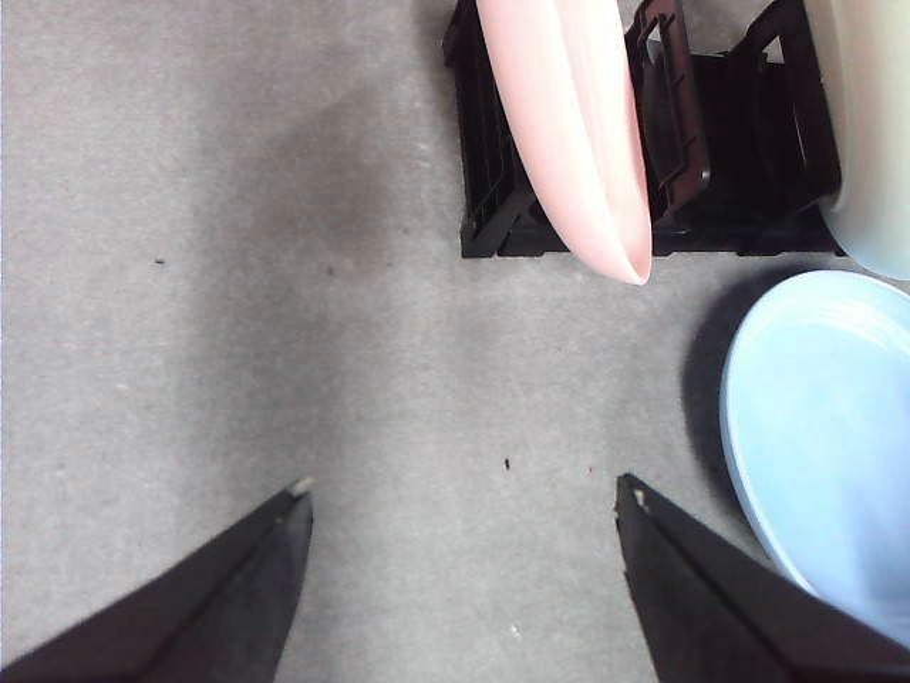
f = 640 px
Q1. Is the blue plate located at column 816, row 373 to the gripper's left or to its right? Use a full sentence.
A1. Measured against the claw, the blue plate located at column 816, row 373 lies right.

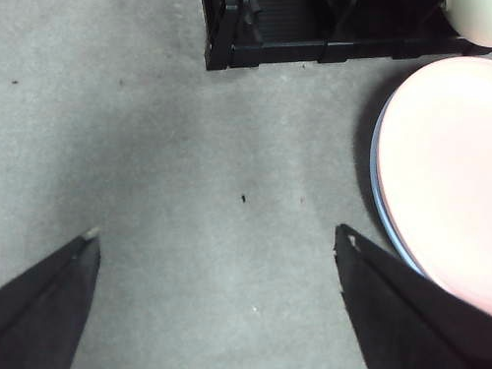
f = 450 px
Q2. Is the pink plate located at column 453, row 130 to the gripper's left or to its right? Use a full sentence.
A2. Measured against the claw, the pink plate located at column 453, row 130 lies right.

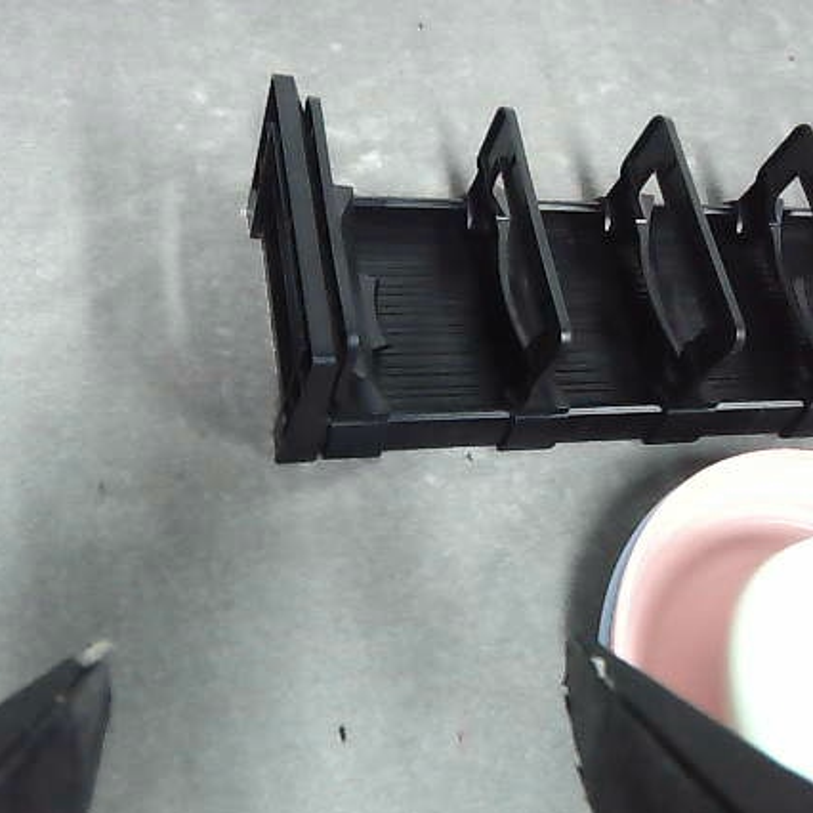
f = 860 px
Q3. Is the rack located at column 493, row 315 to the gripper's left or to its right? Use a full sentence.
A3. Measured against the claw, the rack located at column 493, row 315 lies right.

